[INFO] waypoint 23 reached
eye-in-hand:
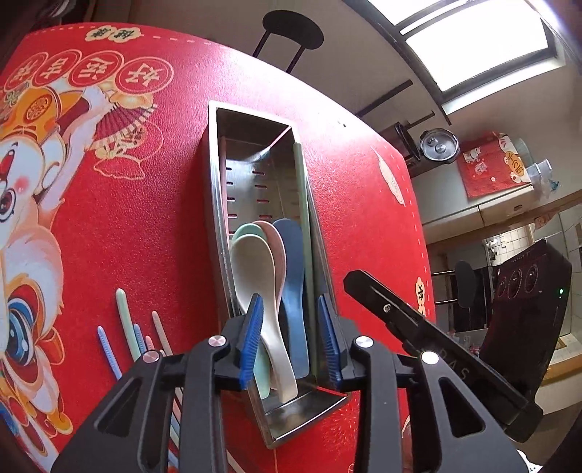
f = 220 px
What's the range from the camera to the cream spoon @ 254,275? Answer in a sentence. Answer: The distance from the camera to the cream spoon @ 254,275 is 163 mm.
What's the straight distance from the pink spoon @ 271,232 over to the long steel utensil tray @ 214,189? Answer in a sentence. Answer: A string stretched from the pink spoon @ 271,232 to the long steel utensil tray @ 214,189 would measure 55 mm.
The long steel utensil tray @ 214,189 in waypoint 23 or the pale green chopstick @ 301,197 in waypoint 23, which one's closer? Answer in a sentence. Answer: Of the pale green chopstick @ 301,197 in waypoint 23 and the long steel utensil tray @ 214,189 in waypoint 23, nearest the camera position is the long steel utensil tray.
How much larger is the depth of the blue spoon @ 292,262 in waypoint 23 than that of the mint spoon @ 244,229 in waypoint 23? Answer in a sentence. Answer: The camera's distance to the blue spoon @ 292,262 in waypoint 23 is greater than its distance to the mint spoon @ 244,229 in waypoint 23 by 28 mm.
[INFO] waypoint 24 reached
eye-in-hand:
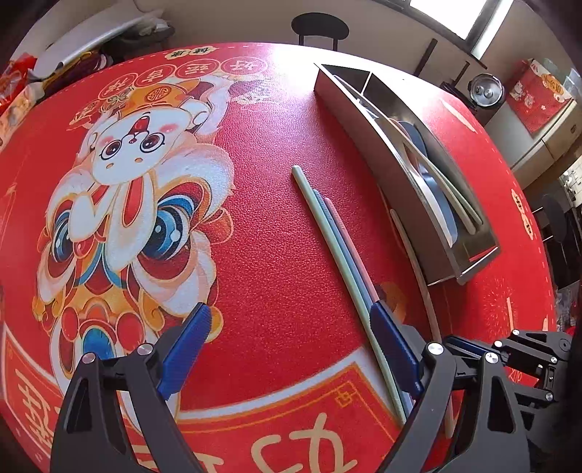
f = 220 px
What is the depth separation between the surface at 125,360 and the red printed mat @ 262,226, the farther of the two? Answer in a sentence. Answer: Along the optical axis, the red printed mat @ 262,226 is offset behind the surface at 125,360 by 98 mm.
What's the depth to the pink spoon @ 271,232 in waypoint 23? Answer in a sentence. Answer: The distance from the camera to the pink spoon @ 271,232 in waypoint 23 is 175 mm.
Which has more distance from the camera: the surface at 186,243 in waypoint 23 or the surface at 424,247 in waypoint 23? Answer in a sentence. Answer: For the surface at 424,247 in waypoint 23 versus the surface at 186,243 in waypoint 23, the deeper object is the surface at 424,247 in waypoint 23.
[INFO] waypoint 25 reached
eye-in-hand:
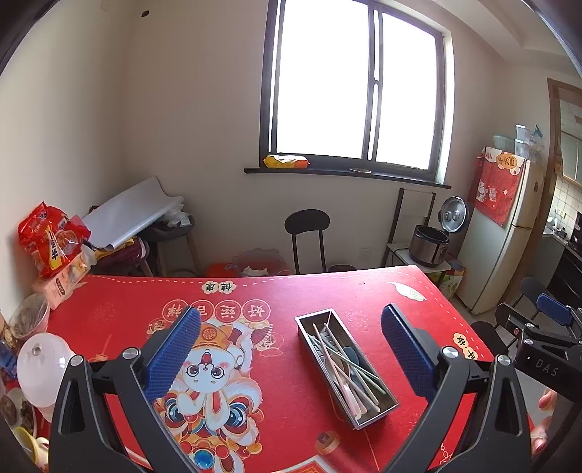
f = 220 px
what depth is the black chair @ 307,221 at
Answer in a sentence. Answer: Measured from the camera, the black chair @ 307,221 is 1117 mm away.
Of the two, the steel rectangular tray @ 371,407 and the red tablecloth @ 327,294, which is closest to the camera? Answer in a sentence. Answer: In the depth comparison of the steel rectangular tray @ 371,407 and the red tablecloth @ 327,294, the closer one is the steel rectangular tray.
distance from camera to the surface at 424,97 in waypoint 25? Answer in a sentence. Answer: The camera sees the surface at 424,97 in waypoint 25 at a depth of 1237 mm.
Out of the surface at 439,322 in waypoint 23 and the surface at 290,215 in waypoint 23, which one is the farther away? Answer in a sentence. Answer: When the surface at 439,322 in waypoint 23 and the surface at 290,215 in waypoint 23 are compared by camera distance, the farther is the surface at 439,322 in waypoint 23.
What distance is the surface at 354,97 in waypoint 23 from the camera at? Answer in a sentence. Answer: Relative to the camera, the surface at 354,97 in waypoint 23 sits at a depth of 1077 mm.
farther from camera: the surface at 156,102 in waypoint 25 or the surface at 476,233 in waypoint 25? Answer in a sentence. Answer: Seen from the camera, of the surface at 156,102 in waypoint 25 and the surface at 476,233 in waypoint 25 the further one is the surface at 476,233 in waypoint 25.
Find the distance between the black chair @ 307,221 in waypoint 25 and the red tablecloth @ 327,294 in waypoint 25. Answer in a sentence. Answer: The actual distance between the black chair @ 307,221 in waypoint 25 and the red tablecloth @ 327,294 in waypoint 25 is close to 559 mm.
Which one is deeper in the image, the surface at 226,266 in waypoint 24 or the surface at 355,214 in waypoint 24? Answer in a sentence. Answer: Of the pair the surface at 355,214 in waypoint 24 and the surface at 226,266 in waypoint 24, the one farther out is the surface at 355,214 in waypoint 24.
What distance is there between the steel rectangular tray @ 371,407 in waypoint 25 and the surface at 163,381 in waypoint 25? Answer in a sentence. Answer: Measured point to point, the steel rectangular tray @ 371,407 in waypoint 25 and the surface at 163,381 in waypoint 25 are 413 mm apart.
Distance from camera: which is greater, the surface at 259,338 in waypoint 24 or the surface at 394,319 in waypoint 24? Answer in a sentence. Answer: Measured from the camera, the farther of the surface at 259,338 in waypoint 24 and the surface at 394,319 in waypoint 24 is the surface at 259,338 in waypoint 24.
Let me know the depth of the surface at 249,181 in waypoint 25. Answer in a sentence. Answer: Along the camera's viewing axis, the surface at 249,181 in waypoint 25 is 1234 mm out.
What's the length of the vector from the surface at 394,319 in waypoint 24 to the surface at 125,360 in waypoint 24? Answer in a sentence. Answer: A straight line from the surface at 394,319 in waypoint 24 to the surface at 125,360 in waypoint 24 would be 117 mm long.
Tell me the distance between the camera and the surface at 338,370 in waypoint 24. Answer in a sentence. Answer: The distance from the camera to the surface at 338,370 in waypoint 24 is 127 mm.
